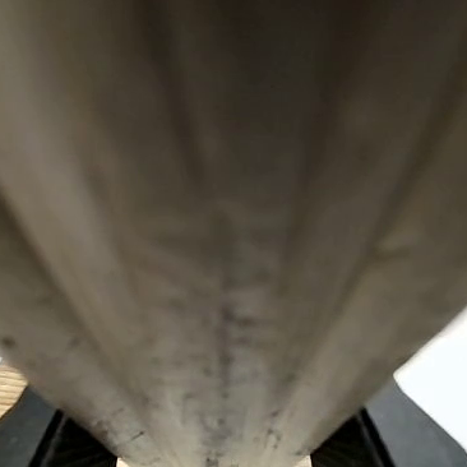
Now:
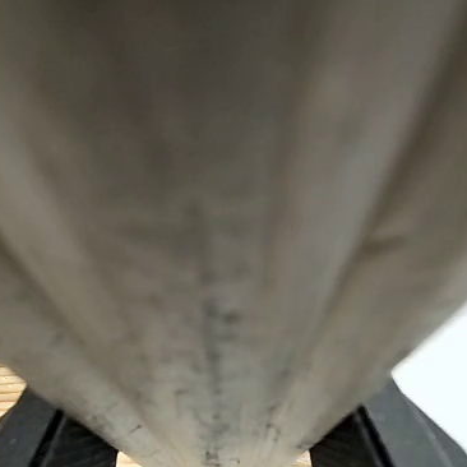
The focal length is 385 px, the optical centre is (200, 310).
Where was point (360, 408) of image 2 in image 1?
on the gripper
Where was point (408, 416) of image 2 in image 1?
on the gripper
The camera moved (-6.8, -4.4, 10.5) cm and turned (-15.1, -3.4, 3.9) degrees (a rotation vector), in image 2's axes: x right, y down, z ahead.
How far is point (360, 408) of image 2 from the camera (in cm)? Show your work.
Match in image 1: it moves with the camera, so can't triangulate
Estimated depth ~ 6.5 cm
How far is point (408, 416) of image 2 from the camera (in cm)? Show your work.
Match in image 1: it moves with the camera, so can't triangulate
Estimated depth ~ 6.3 cm
